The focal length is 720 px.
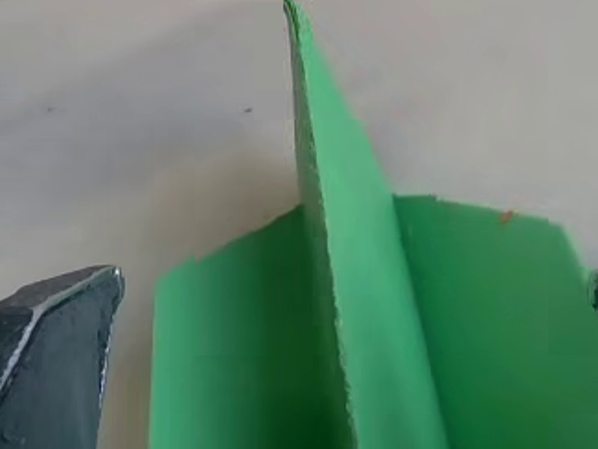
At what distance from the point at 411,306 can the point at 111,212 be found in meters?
0.08

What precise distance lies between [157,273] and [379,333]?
65 millimetres

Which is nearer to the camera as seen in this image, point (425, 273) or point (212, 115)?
point (425, 273)

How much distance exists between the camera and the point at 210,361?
138 millimetres

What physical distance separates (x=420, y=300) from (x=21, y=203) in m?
0.11

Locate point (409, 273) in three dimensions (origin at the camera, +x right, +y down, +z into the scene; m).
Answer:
(0.021, 0.009, 0.139)

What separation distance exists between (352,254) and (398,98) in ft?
0.22

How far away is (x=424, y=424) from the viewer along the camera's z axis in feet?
0.38

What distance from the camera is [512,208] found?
0.15 meters

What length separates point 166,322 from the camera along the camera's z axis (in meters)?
0.15

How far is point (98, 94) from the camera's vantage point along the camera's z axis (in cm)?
21.0

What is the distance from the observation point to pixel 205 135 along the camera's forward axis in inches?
7.32

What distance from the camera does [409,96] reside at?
0.17 m

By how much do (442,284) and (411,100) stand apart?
0.180 feet

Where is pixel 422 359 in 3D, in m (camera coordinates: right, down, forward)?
(0.022, 0.024, 0.127)

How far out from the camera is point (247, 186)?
0.17 meters

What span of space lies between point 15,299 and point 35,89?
15.2 cm

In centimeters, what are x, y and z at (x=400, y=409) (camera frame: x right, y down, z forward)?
(1.5, 2.8, 11.0)

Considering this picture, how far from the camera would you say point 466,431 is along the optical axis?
0.12 meters
